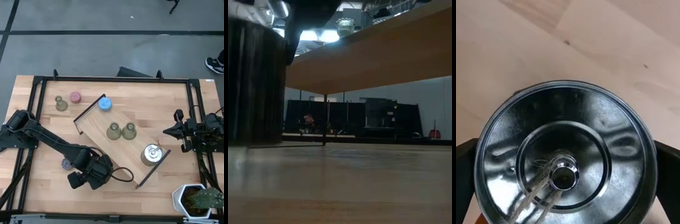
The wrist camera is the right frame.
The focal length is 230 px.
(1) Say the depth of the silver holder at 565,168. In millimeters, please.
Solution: approximately 89 mm
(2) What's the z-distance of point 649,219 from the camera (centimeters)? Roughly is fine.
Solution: approximately 23 cm
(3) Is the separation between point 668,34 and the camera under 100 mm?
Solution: no
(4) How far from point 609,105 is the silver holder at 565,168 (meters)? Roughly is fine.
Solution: approximately 0.03 m
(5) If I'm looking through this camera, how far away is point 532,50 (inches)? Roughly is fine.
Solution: approximately 8 in
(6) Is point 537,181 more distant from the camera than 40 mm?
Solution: yes
